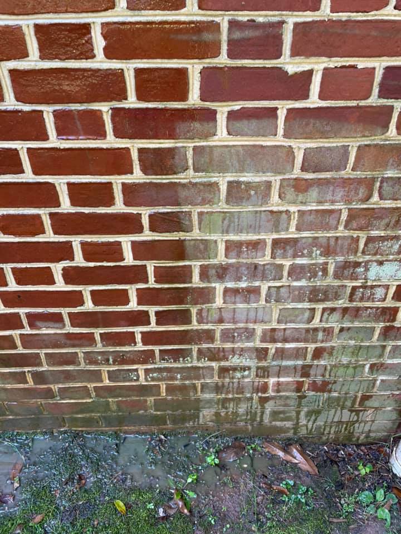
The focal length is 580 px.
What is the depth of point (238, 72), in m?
1.088
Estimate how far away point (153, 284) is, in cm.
129.4
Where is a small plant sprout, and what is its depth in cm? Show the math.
Position in the image: (378, 504)
Edge pixels: (362, 492), (390, 515)
Size in the image = sqrt((390 - 362)^2 + (515 - 492)^2) = 36 px
Real size ≈ 9.0 cm
Depth = focal length * real size / size in the image = 580 * 9.0 / 36 = 145.0 cm
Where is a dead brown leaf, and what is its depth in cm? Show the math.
Position in the image: (279, 451)
Edge pixels: (264, 443), (298, 463)
Size in the image = sqrt((298 - 264)^2 + (463 - 443)^2) = 39 px
Real size ≈ 10.4 cm
Depth = focal length * real size / size in the image = 580 * 10.4 / 39 = 154.7 cm
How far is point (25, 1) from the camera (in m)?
1.038
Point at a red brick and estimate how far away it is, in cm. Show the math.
Position in the image: (162, 39)
Edge pixels: (105, 40), (219, 39)
Size in the image = sqrt((219 - 105)^2 + (40 - 39)^2) = 114 px
Real size ≈ 20.9 cm
Depth = focal length * real size / size in the image = 580 * 20.9 / 114 = 106.3 cm
